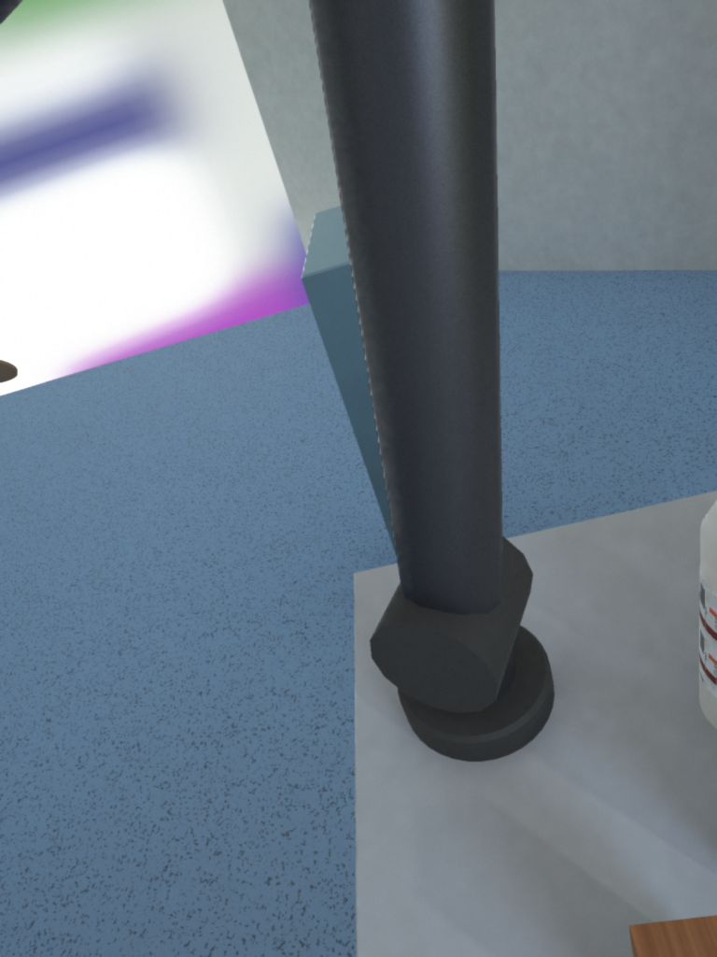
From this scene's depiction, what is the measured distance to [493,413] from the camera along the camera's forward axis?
39.2 centimetres

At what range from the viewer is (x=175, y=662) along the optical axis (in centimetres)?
207.2

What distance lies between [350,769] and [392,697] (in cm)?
108.6

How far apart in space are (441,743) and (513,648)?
0.359 feet

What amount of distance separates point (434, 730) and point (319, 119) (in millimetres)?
4758

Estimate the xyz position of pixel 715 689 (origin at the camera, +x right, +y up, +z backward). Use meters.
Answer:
(0.272, -0.160, -0.487)

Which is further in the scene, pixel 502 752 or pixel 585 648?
pixel 585 648

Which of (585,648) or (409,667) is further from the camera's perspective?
(585,648)

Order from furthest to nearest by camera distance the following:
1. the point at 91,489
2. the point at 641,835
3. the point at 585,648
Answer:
the point at 91,489 > the point at 585,648 > the point at 641,835

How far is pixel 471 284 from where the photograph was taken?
0.33 meters

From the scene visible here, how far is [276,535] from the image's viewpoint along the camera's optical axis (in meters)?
2.48

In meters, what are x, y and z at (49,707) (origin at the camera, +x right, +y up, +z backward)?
(-0.996, -0.740, -2.066)

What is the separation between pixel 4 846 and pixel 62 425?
295.9cm

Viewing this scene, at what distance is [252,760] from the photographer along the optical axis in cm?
168.7

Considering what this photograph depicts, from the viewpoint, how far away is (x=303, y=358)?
3892 mm

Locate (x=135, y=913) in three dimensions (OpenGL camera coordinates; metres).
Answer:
(-0.504, -0.983, -1.448)

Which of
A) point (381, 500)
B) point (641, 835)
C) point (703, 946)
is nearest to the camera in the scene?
point (703, 946)

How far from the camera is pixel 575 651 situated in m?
0.61

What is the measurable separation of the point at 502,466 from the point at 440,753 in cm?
194.0

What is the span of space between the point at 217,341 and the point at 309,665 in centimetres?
326.8

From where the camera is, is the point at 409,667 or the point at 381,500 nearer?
the point at 409,667

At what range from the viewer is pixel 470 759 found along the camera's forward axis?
543 mm

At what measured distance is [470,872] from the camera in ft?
1.57
